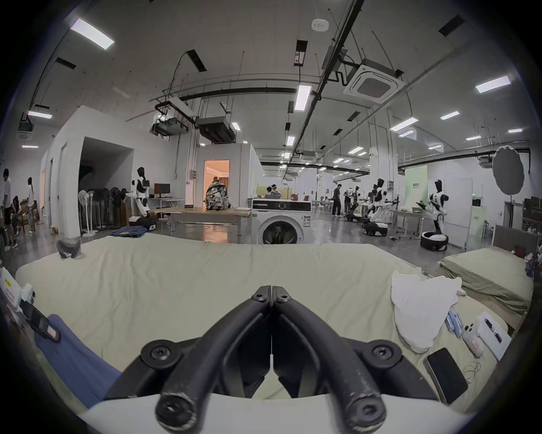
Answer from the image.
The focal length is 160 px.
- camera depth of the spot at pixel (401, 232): 13 feet
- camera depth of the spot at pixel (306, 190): 24 feet
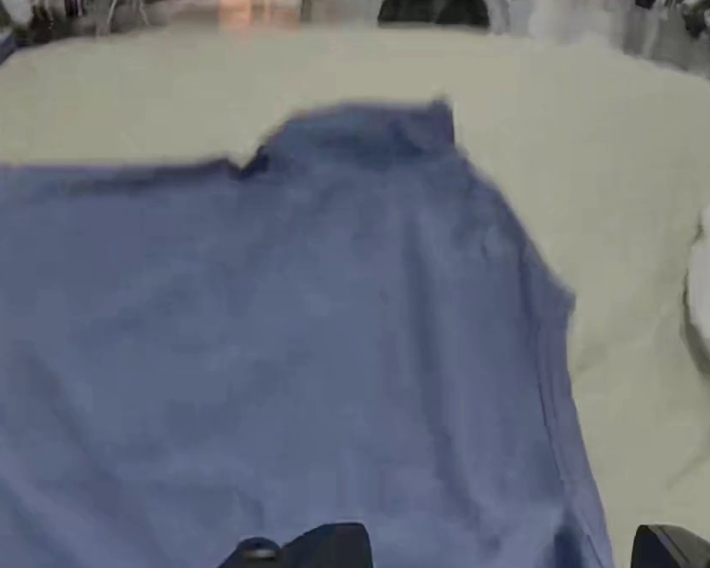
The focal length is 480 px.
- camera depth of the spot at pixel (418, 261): 1 foot
